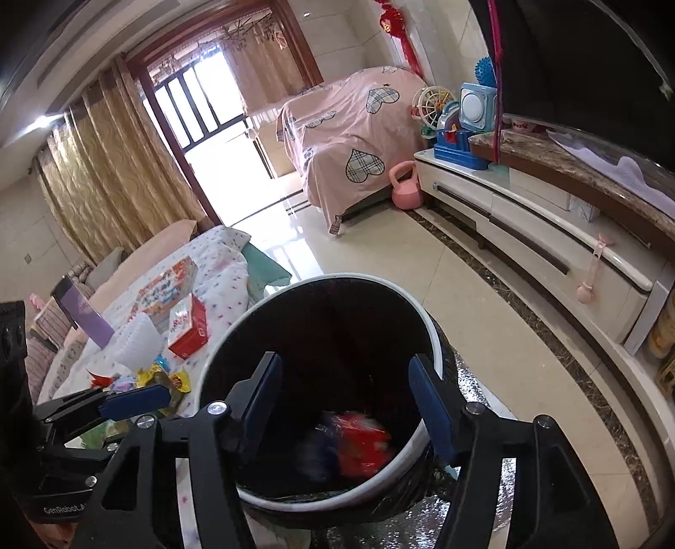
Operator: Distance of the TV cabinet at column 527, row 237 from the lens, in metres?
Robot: 0.608 m
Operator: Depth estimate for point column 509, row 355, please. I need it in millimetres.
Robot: 587 mm
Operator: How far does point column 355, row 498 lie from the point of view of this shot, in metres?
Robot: 0.100 m
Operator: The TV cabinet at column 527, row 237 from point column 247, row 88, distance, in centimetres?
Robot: 347.5 cm
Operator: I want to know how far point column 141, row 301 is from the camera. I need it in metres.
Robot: 0.403 m
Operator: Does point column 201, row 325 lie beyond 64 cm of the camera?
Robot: No
